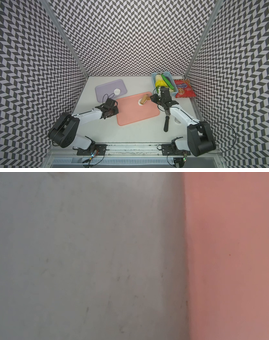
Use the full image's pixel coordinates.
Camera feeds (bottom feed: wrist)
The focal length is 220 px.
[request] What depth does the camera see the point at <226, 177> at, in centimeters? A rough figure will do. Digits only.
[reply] 9
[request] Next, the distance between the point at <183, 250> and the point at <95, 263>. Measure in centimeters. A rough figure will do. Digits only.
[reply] 4
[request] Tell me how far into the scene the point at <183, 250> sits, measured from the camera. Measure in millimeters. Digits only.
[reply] 93
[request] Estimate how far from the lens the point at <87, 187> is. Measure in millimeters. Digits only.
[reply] 90
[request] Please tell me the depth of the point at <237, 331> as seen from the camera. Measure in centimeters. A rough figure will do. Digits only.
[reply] 10
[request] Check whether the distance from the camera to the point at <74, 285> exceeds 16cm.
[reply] no
